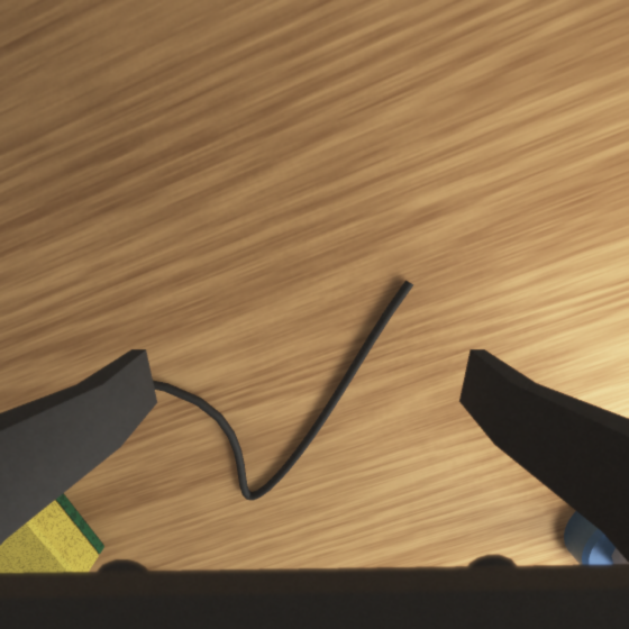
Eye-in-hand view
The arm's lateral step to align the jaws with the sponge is 193 mm to the left.
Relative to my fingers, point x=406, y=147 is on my right.
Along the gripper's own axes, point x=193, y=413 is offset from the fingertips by 87 mm to the left, 88 mm down and 91 mm forward.
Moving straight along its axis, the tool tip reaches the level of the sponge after 60 mm.
